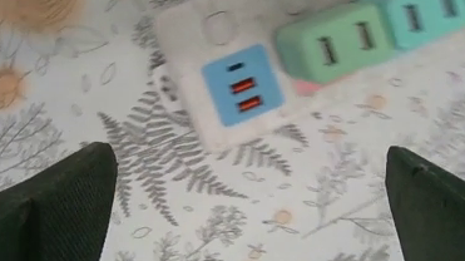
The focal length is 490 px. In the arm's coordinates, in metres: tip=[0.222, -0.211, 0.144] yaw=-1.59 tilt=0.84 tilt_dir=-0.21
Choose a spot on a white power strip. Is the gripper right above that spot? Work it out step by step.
White power strip: pixel (233, 19)
Going straight down, the gripper lands at: (210, 119)
Gap right in the image ~ 0.011 m
Gap up in the image ~ 0.050 m
Image right, in the arm's axes = (cos(yaw), sin(yaw)) = (cos(-1.59), sin(-1.59)) = (-0.019, -1.000)
Image up, in the arm's axes = (-sin(yaw), cos(yaw)) = (1.000, -0.019)
Move = gap right * image right + gap up * image up = 0.011 * (-0.019, -1.000) + 0.050 * (1.000, -0.019) = (0.050, -0.012) m
New position = tip + move = (0.222, -0.211) + (0.050, -0.012) = (0.272, -0.223) m
Distance to move = sqrt(0.050**2 + (-0.012)**2) = 0.051 m
Lined up (within 0.02 m)? 0.051 >= 0.02, so no
